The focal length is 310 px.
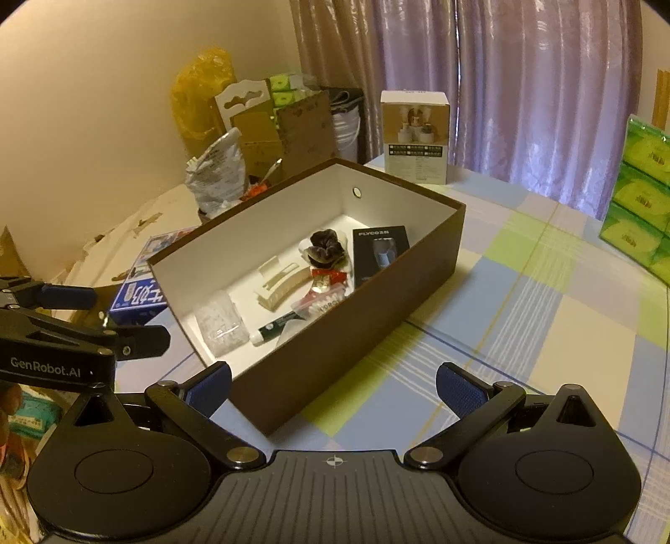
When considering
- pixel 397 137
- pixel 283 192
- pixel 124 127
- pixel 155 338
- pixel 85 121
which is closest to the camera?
pixel 155 338

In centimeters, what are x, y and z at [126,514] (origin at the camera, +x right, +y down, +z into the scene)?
(-3.3, 3.8, 3.2)

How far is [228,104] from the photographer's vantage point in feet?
3.90

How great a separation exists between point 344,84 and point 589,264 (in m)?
1.28

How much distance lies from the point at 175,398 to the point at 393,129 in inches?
22.27

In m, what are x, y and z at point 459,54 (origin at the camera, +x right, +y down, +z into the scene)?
(0.505, -0.906, 0.902)

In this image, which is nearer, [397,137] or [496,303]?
[496,303]

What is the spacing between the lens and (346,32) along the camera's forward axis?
1055mm

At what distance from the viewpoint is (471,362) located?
31.1 cm

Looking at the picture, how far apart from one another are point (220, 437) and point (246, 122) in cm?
124.8

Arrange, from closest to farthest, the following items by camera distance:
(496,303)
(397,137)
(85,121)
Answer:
(496,303), (397,137), (85,121)

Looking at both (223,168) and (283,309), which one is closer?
(283,309)

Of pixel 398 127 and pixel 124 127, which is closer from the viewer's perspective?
pixel 398 127

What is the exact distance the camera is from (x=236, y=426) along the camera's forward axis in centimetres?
29.4

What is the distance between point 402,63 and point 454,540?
4.518 ft

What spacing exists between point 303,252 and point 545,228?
419mm

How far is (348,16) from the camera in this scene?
1.00 meters

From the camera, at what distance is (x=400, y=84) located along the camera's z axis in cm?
106.9

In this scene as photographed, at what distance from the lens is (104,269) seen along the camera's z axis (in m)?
1.00

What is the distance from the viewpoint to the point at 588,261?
0.38 m

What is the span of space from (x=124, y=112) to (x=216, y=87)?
44.7 centimetres

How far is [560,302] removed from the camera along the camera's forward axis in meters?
0.34

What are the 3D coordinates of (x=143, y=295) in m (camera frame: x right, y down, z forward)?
(-0.374, 0.021, 0.540)
